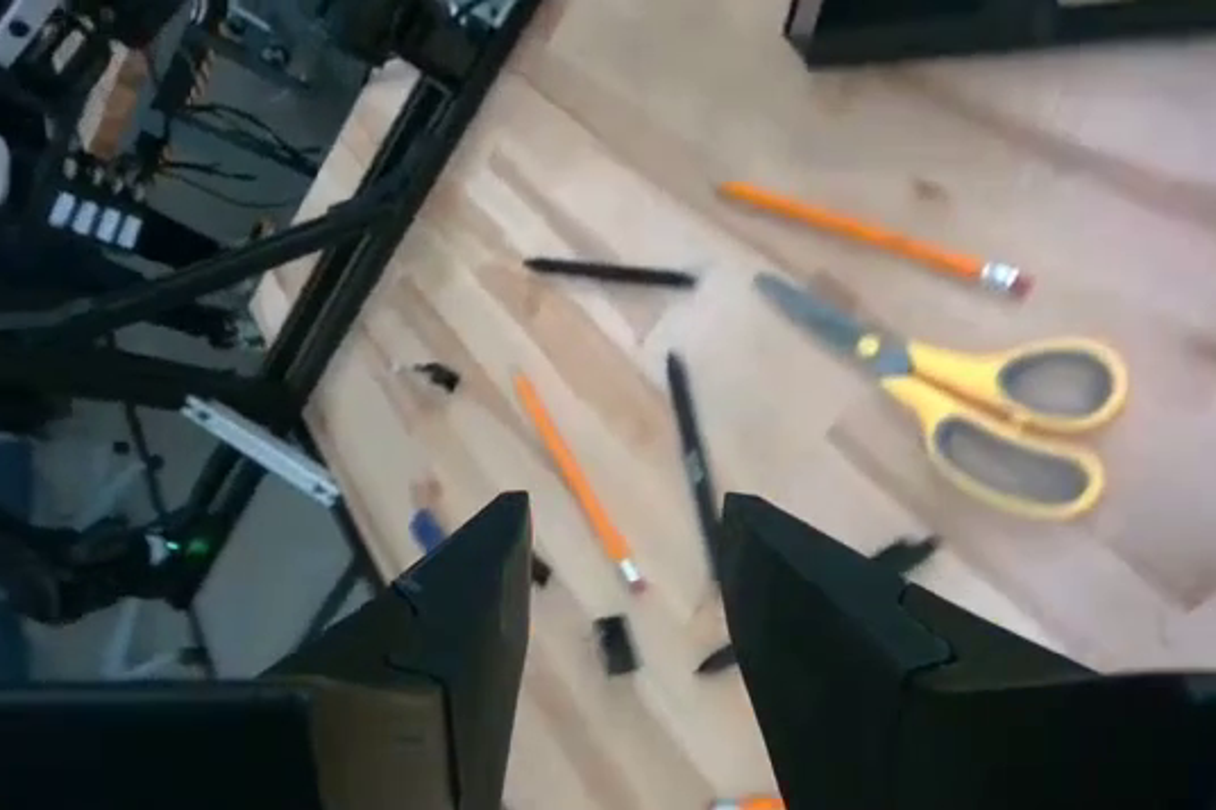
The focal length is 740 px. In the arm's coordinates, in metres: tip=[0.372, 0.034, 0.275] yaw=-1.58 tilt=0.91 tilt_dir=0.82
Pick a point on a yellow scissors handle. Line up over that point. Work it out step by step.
Yellow scissors handle: pixel (1037, 477)
Spot straight below the gripper: (1053, 543)
Gap right in the image ~ -0.002 m
Gap up in the image ~ 0.028 m
Image right, in the arm's axes = (cos(yaw), sin(yaw)) = (cos(-1.58), sin(-1.58)) = (-0.009, -1.000)
Image up, in the arm's axes = (-sin(yaw), cos(yaw)) = (1.000, -0.009)
Move = gap right * image right + gap up * image up = -0.002 * (-0.009, -1.000) + 0.028 * (1.000, -0.009) = (0.028, 0.002) m
New position = tip + move = (0.372, 0.034) + (0.028, 0.002) = (0.400, 0.036) m
Length of the move = sqrt(0.028**2 + 0.002**2) = 0.028 m
Already lined up (within 0.02 m)? 0.028 >= 0.02, so no
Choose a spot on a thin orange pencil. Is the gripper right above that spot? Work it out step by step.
Thin orange pencil: pixel (613, 543)
Spot straight below the gripper: (1053, 543)
Gap right in the image ~ -0.229 m
Gap up in the image ~ 0.002 m
Image right, in the arm's axes = (cos(yaw), sin(yaw)) = (cos(-1.58), sin(-1.58)) = (-0.009, -1.000)
Image up, in the arm's axes = (-sin(yaw), cos(yaw)) = (1.000, -0.009)
Move = gap right * image right + gap up * image up = -0.229 * (-0.009, -1.000) + 0.002 * (1.000, -0.009) = (0.004, 0.229) m
New position = tip + move = (0.372, 0.034) + (0.004, 0.229) = (0.376, 0.263) m
Length of the move = sqrt(0.004**2 + 0.229**2) = 0.229 m
Lined up (within 0.02 m)? 0.229 >= 0.02, so no
